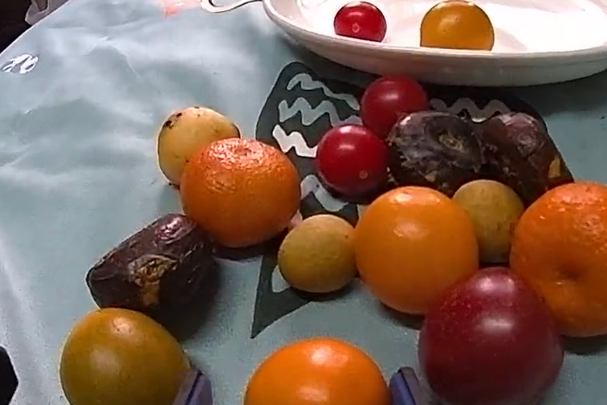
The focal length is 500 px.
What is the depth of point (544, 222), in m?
0.125
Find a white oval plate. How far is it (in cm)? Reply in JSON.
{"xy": [568, 17], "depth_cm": 26.8}
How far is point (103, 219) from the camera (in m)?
0.215
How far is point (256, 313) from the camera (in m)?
0.165
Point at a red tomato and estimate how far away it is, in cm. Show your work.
Pixel: (349, 154)
Opposite edges: (351, 124), (351, 198)
Span in the image = 198 - 124 = 74 px
Actual span ≈ 2.9 cm
Depth = focal length * actual span / span in the image = 500 * 2.9 / 74 = 19.6 cm
